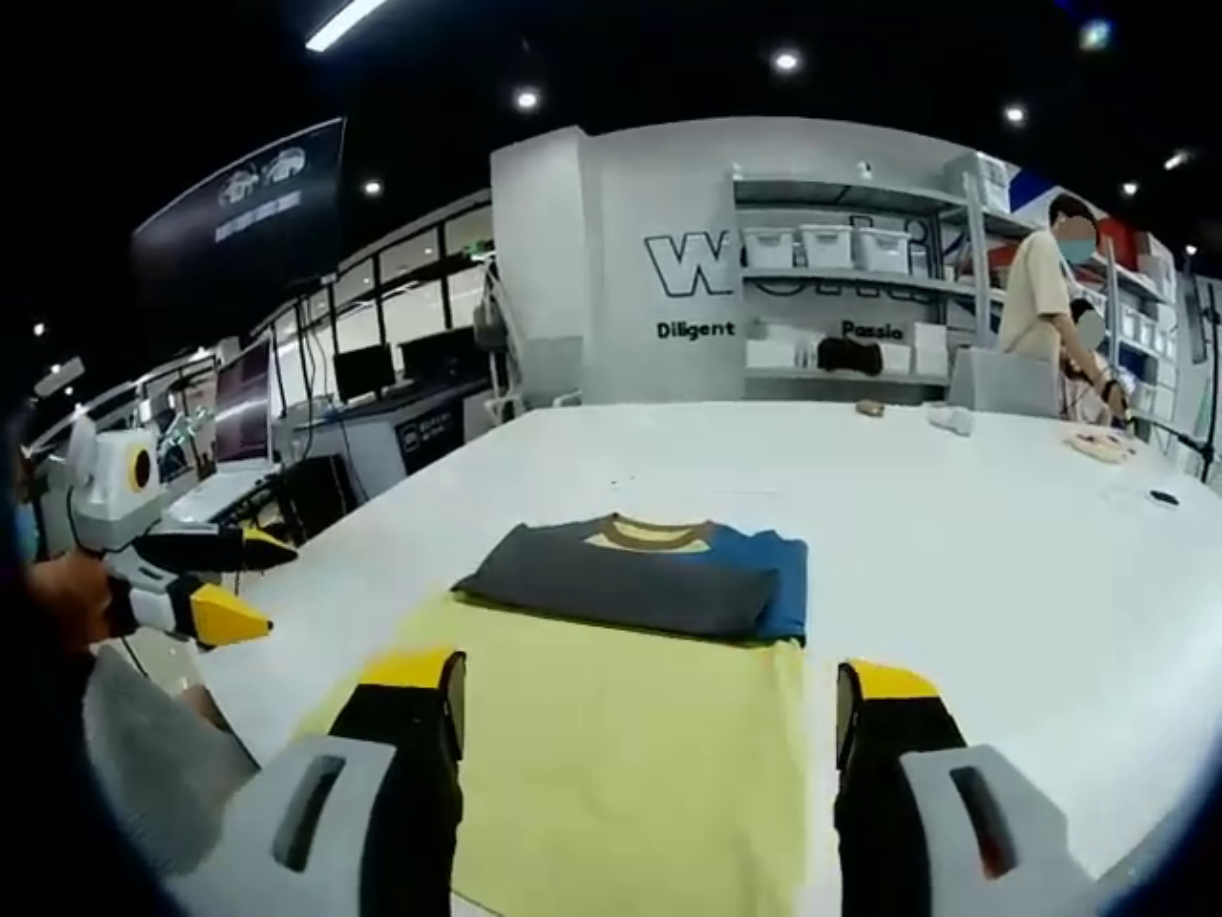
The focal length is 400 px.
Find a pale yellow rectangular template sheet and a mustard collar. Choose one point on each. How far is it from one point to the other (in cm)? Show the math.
Pale yellow rectangular template sheet: at (621, 767), depth ≈ 20.2 cm
Mustard collar: at (652, 545), depth ≈ 43.9 cm
Difference across the image ≈ 10.8 cm
Depth difference = 43.9 - 20.2 = 23.7 cm
Straight-line distance = sqrt(difference across the image^2 + depth difference^2) = sqrt(10.8^2 + 23.7^2) = 26.0 cm
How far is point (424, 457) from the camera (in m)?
2.193
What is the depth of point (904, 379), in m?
1.779
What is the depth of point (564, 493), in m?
0.609
